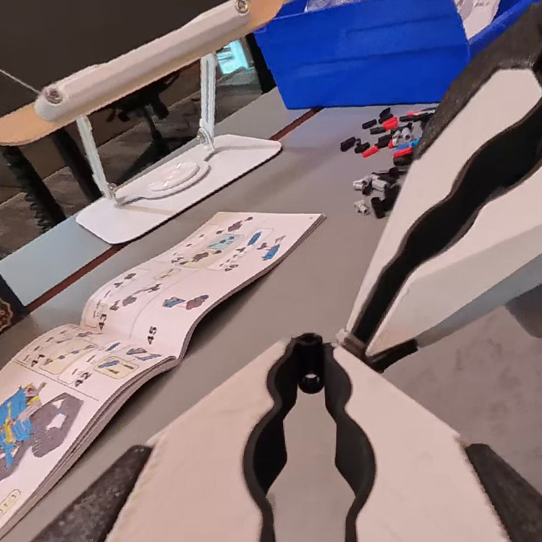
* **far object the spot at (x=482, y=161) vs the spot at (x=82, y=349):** the spot at (x=82, y=349)
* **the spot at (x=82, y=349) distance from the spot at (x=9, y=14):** 27.9 cm
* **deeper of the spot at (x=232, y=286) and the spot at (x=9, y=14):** the spot at (x=9, y=14)
